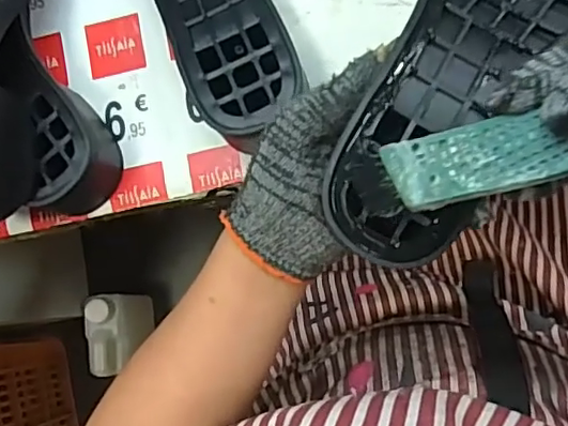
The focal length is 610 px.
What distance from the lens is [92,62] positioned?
0.427m

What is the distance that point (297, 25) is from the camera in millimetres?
400

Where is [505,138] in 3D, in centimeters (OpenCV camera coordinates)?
(8.0, -2.7, 22.0)

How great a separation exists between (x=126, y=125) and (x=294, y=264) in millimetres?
166

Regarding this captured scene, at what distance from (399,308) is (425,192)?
263mm

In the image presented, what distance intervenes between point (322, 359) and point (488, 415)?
18.1cm

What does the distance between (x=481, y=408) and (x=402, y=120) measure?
5.25 inches

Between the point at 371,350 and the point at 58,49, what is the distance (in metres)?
0.296

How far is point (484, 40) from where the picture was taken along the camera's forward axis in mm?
296

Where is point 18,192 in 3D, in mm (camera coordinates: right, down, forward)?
(-153, -12, 362)

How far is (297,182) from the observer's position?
29.9cm

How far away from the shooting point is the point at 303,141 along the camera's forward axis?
0.962ft

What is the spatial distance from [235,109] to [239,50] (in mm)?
40

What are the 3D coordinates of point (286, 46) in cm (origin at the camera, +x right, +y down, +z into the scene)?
(0.2, -9.5, 35.4)

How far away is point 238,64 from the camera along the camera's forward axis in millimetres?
364

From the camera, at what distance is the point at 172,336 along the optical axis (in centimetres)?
33.4

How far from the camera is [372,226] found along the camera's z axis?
272 millimetres

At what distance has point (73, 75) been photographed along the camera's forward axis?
42.7 centimetres
